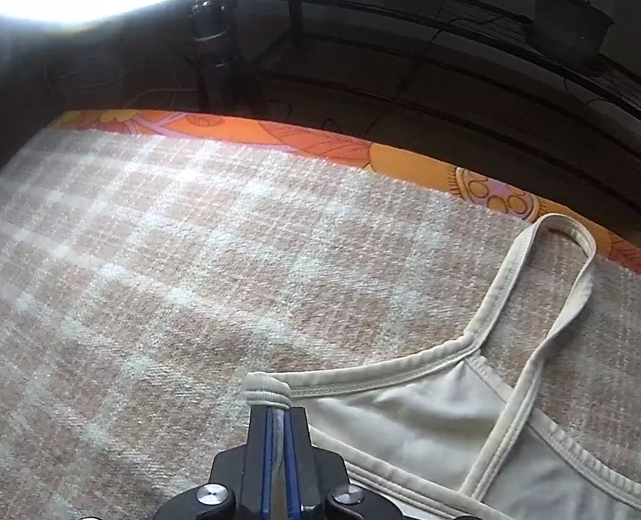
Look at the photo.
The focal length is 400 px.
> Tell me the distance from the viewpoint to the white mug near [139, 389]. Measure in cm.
Not in frame
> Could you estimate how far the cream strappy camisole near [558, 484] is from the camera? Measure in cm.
12.5
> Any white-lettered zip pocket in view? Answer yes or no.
No
